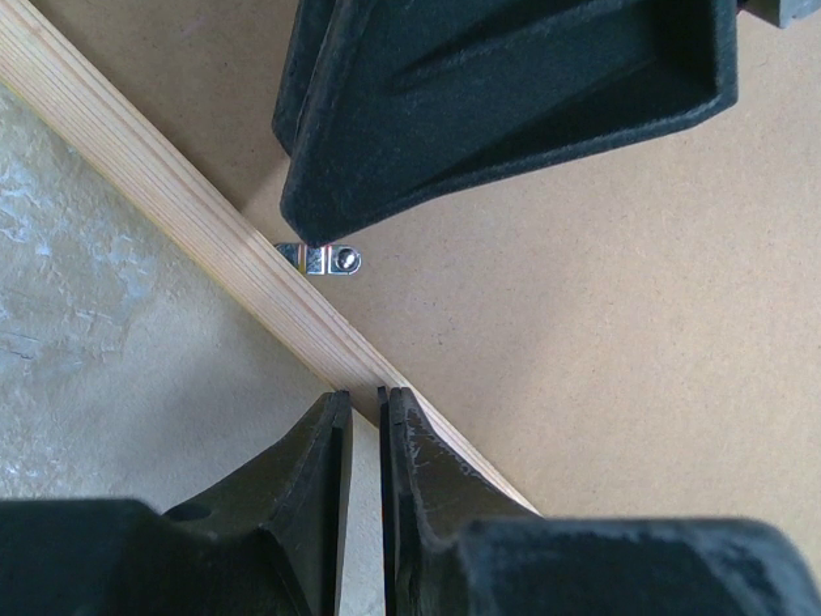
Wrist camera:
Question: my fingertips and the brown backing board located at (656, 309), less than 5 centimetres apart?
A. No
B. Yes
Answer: A

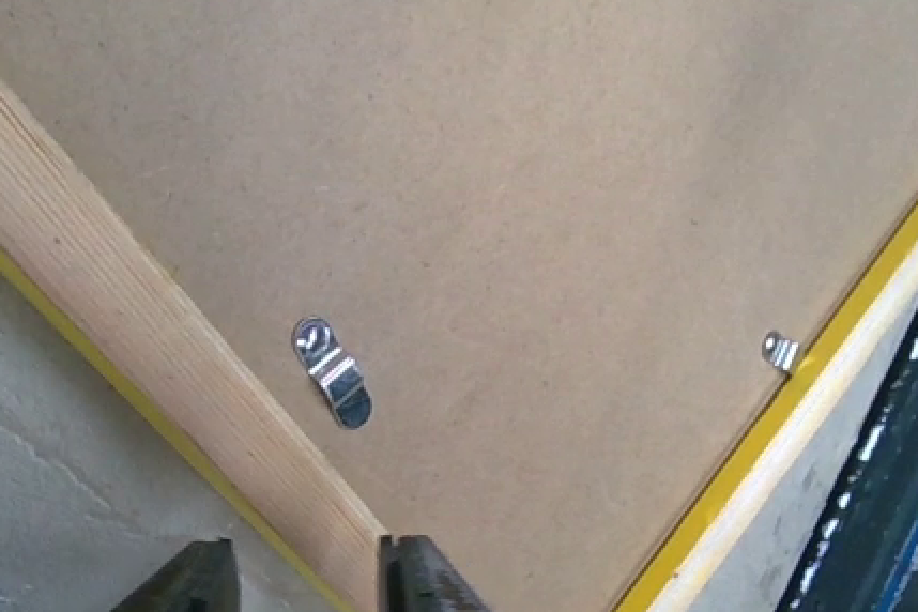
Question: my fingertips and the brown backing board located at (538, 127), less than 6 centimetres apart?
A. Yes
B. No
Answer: B

